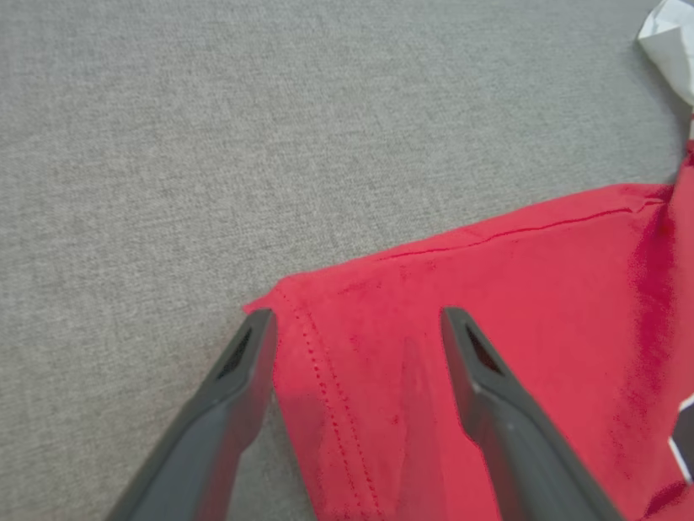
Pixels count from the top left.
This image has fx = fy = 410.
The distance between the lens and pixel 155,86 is 16.6cm.
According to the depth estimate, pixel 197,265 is 13.8cm from the camera.
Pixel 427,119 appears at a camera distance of 18.9cm.
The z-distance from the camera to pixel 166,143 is 15.5cm.
